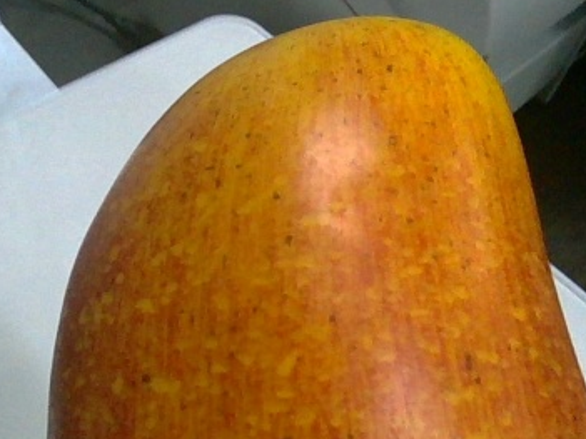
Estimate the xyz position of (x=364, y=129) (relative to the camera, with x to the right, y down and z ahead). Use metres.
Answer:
(0.007, -0.009, 0.068)

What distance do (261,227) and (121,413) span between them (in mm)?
21

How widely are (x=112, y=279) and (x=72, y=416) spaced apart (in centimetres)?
1.4

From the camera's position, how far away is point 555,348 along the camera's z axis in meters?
0.067

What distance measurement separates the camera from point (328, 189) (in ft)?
0.208

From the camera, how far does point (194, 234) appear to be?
6.3cm

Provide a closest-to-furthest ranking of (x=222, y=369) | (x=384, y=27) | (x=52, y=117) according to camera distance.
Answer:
(x=222, y=369) → (x=384, y=27) → (x=52, y=117)

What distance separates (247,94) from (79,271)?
0.027m

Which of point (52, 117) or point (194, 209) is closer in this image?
point (194, 209)

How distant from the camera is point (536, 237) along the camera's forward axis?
0.074 meters

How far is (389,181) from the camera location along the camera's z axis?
2.57 inches

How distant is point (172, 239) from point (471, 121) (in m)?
0.034

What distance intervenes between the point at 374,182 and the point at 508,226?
0.050 ft

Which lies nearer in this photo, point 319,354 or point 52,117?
point 319,354

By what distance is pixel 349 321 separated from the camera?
2.31 inches

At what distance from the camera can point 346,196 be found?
0.063m

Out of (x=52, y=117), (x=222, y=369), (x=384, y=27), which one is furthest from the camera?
(x=52, y=117)

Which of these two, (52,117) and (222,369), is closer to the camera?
(222,369)

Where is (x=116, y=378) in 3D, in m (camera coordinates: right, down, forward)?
(-0.016, 0.015, 0.060)

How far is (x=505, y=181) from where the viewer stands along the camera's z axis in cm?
7.3

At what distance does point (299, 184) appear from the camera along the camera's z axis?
64 millimetres

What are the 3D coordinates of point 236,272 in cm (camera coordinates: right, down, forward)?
(-0.5, 0.5, 6.0)
